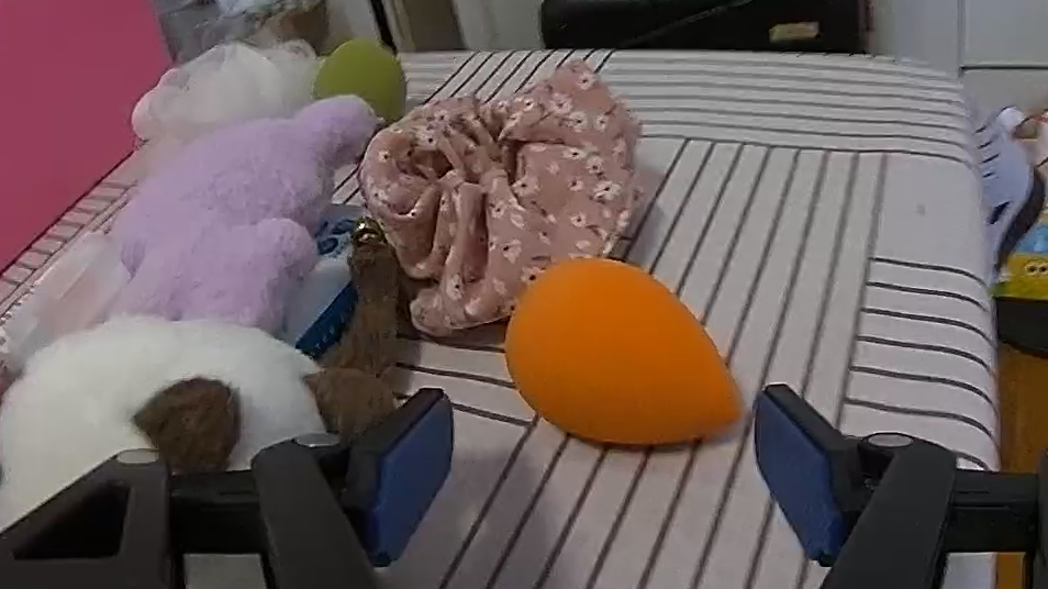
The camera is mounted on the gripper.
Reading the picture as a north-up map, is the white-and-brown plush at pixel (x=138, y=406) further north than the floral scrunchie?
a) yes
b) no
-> b
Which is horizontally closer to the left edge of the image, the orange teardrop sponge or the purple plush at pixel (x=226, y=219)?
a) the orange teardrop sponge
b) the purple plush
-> b
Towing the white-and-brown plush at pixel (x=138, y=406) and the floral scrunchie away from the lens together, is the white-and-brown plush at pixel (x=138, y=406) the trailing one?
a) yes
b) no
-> a
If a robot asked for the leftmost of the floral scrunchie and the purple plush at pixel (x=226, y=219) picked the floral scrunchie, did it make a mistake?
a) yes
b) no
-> a
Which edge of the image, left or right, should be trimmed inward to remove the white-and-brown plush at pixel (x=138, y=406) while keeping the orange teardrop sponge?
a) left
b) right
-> a
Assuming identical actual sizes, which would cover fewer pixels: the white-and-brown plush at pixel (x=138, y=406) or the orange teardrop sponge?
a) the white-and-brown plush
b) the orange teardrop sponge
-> b
